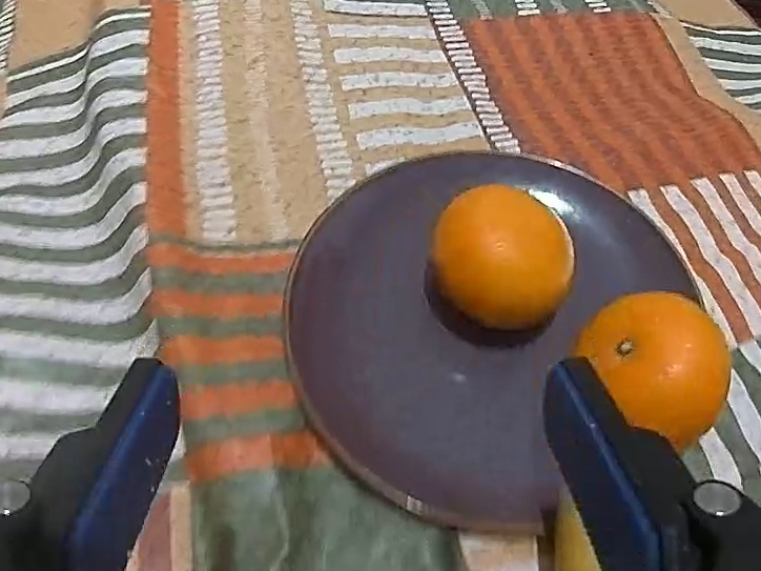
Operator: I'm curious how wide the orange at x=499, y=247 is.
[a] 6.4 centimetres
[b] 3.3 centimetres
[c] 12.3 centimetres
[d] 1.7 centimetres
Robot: [a]
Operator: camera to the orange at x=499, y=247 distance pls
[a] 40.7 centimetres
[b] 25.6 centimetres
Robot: [b]
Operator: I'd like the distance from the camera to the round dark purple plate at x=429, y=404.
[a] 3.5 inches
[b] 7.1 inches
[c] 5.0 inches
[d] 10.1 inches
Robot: [d]
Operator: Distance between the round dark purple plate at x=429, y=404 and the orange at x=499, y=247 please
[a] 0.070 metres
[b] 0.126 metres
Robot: [a]
